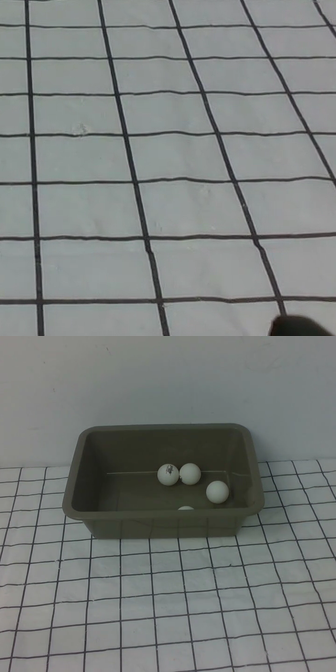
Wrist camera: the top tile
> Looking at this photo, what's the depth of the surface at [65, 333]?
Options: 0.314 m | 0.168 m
0.314 m
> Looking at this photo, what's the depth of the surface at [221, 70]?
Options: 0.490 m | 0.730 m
0.490 m
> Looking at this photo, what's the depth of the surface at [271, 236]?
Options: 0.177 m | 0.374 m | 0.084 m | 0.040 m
0.374 m
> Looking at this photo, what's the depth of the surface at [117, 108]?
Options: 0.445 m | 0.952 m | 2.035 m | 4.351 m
0.445 m
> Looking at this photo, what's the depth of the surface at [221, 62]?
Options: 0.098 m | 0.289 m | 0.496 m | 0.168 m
0.496 m
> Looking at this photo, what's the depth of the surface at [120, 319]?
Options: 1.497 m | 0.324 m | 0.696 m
0.324 m
